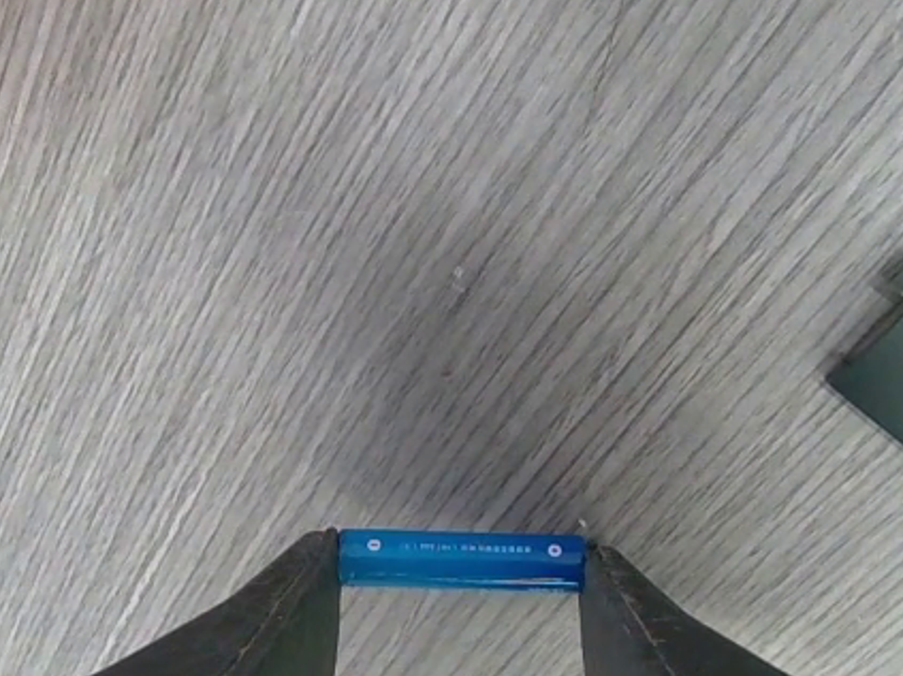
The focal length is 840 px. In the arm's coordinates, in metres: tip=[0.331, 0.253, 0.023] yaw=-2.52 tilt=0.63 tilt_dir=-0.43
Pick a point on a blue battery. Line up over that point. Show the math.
Blue battery: at (376, 557)
Going straight down, the gripper lands at: (461, 567)
Gap right in the picture ≈ -0.012 m
Gap up in the picture ≈ 0.004 m
Picture right, in the arm's axes = (cos(yaw), sin(yaw)) = (cos(-2.52), sin(-2.52)) = (-0.813, -0.582)
Picture up, in the arm's axes = (-sin(yaw), cos(yaw)) = (0.582, -0.813)
Move = gap right × picture right + gap up × picture up = -0.012 × (-0.813, -0.582) + 0.004 × (0.582, -0.813) = (0.012, 0.004) m
New position = tip + move = (0.331, 0.253) + (0.012, 0.004) = (0.343, 0.257) m
Distance to move = √(0.012² + 0.004²) = 0.013 m
Lined up before the move (within 0.02 m)? 0.013 < 0.02, so yes
